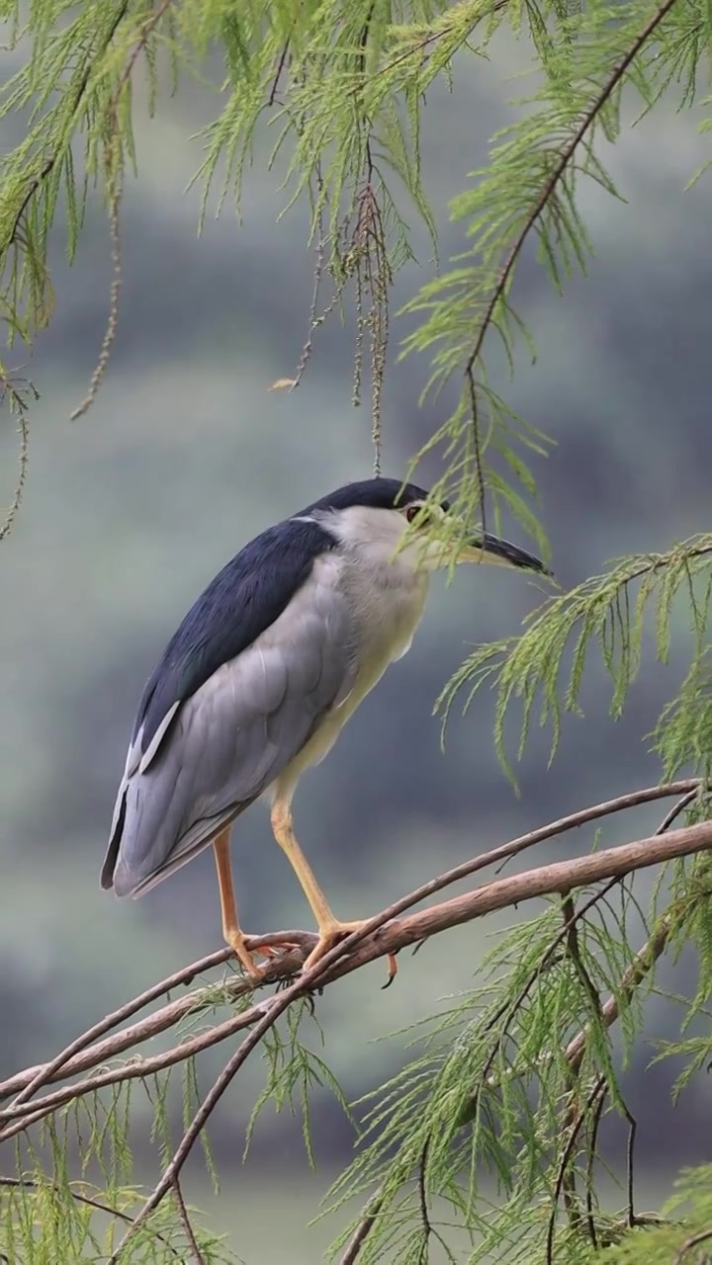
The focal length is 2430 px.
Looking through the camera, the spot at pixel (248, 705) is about 1.77 m away.
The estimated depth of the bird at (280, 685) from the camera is 1.77 m.
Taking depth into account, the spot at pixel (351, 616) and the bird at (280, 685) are 0.07 m apart.
